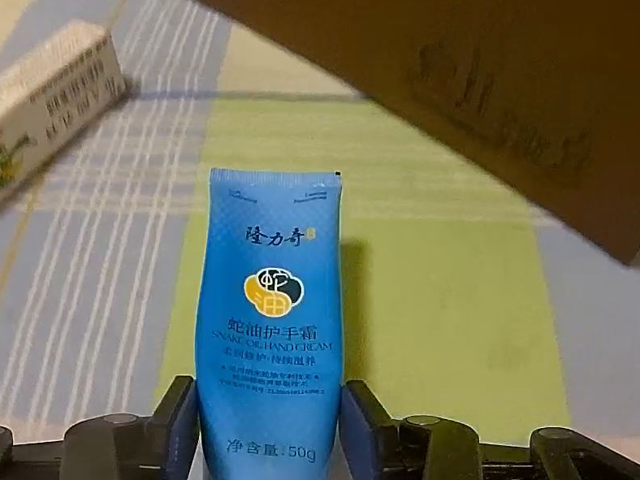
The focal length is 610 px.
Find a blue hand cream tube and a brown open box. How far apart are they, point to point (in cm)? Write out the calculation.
Blue hand cream tube: pixel (271, 312), depth ≈ 15.4 cm
Brown open box: pixel (434, 27), depth ≈ 23.4 cm
Gap in the image plane ≈ 12.7 cm
Depth gap = 23.4 - 15.4 = 8.0 cm
Total distance = sqrt(gap in the image plane^2 + depth gap^2) = sqrt(12.7^2 + 8.0^2) = 15.0 cm
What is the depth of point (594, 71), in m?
0.188
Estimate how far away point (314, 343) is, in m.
0.149
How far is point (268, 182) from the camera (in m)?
0.182
